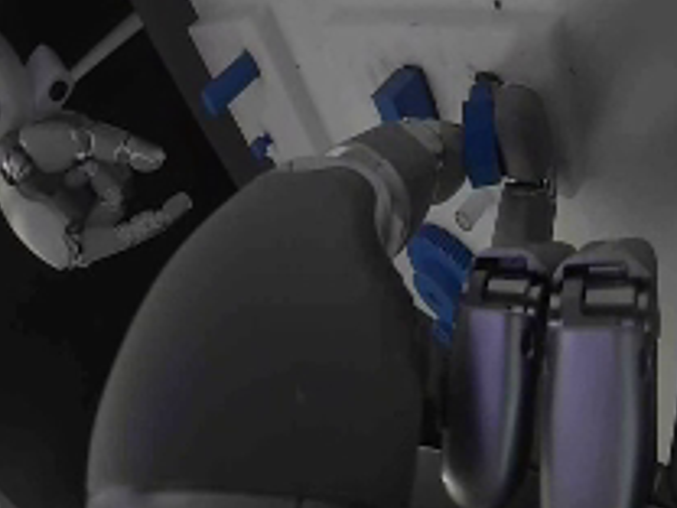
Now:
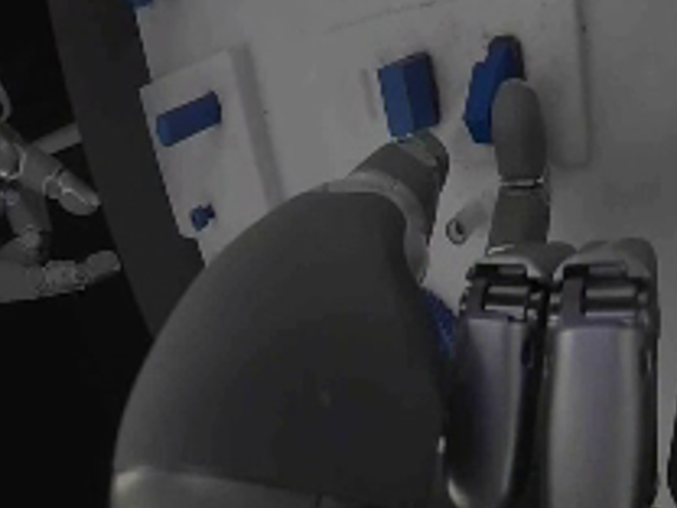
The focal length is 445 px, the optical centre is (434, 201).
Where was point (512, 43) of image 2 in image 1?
[495, 83]
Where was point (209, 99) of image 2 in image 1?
[246, 59]
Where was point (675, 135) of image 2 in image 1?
[670, 185]
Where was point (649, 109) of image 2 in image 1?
[643, 156]
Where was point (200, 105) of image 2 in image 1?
[238, 67]
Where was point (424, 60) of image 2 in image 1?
[416, 72]
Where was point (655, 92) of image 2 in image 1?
[650, 143]
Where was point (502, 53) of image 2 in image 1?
[482, 103]
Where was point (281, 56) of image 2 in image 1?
[300, 24]
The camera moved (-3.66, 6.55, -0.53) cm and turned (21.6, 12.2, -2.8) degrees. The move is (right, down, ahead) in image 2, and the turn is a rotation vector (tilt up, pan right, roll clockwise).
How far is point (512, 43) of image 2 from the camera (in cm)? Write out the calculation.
Match in image 1: (495, 83)
Lens distortion: too large to triangulate
Depth ≈ 14.4 cm
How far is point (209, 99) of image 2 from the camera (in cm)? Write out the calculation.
Match in image 1: (246, 59)
Lens distortion: too large to triangulate
Depth ≈ 24.3 cm
